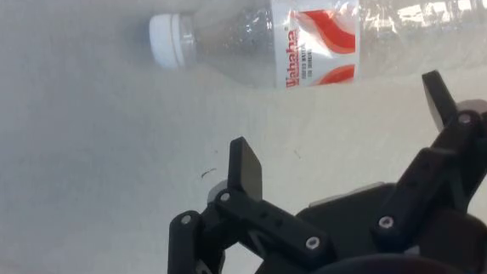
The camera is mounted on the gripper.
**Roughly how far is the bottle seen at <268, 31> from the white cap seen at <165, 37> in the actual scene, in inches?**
Approx. 2.5 in.

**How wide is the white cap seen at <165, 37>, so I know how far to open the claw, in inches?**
Approx. 0.7 in.

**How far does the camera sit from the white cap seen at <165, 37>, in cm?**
Approx. 30.5 cm.

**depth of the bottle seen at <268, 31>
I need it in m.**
Approx. 0.290 m.

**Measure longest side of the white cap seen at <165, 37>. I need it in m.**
Approx. 0.031 m.

